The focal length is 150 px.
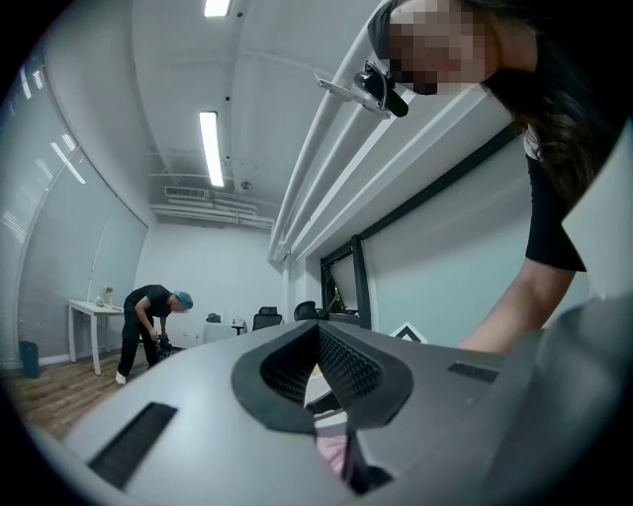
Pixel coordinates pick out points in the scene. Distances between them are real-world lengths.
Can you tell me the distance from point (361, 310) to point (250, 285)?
7.615 feet

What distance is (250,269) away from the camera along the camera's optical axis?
295.5cm

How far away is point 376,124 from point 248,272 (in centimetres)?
308.2

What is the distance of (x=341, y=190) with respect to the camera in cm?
125.3

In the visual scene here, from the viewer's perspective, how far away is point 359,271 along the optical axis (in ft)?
4.824

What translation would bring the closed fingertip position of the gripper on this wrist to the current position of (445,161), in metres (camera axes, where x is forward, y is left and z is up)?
(0.550, -0.778, 0.607)

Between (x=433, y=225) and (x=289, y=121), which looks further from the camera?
(x=289, y=121)

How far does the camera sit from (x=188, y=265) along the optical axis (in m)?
2.452

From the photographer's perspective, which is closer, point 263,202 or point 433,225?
point 433,225

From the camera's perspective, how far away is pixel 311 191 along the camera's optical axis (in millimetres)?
1262

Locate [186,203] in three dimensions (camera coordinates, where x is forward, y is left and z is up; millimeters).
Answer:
(2291, 2554, 954)

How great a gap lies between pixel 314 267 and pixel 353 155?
1.736 m

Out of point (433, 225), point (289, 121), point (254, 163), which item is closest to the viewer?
point (433, 225)

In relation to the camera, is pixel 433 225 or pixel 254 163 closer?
pixel 433 225

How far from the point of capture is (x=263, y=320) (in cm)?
233.2

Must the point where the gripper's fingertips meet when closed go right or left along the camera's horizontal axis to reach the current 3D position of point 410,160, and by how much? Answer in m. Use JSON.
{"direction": "right", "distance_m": 0.536}

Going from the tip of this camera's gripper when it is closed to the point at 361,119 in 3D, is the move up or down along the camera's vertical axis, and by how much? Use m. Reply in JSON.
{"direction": "up", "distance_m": 0.792}

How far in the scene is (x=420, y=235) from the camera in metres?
1.018

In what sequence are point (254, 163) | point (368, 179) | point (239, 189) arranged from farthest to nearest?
point (239, 189) → point (254, 163) → point (368, 179)

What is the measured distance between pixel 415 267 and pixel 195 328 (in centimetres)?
351.7

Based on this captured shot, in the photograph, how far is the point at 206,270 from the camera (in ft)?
8.476

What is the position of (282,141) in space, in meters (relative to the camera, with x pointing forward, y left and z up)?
(1.921, 0.523, 1.661)

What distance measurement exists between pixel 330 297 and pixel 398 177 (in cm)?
185.3

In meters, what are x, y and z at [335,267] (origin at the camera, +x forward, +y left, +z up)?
(2.208, -0.279, -0.234)

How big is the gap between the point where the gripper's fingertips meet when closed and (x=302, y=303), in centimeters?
123.1

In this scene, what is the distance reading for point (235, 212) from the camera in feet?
8.963

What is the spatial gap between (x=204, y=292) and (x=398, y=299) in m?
3.177
